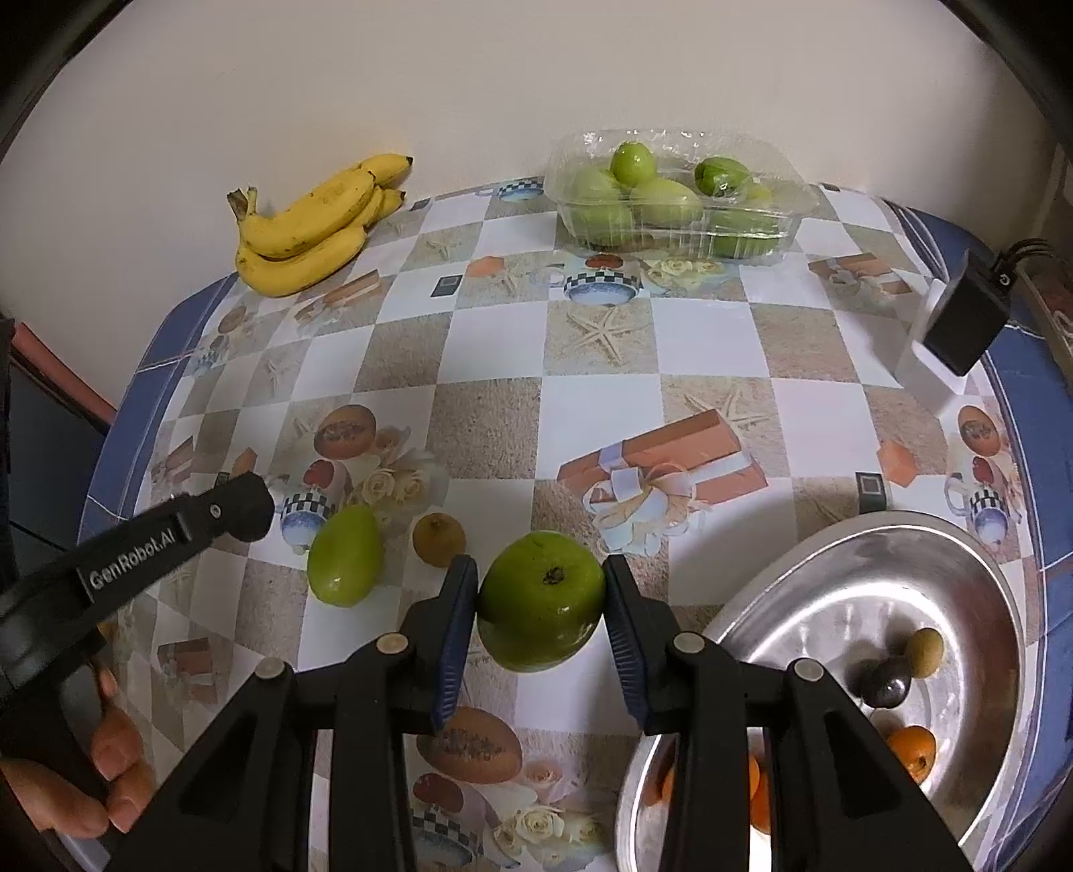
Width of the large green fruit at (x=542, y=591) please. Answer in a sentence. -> It's about 33 millimeters across.
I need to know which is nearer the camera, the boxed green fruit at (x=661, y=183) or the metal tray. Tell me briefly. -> The metal tray, by the look of it.
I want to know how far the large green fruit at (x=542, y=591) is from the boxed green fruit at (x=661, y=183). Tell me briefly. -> Close to 284 millimeters.
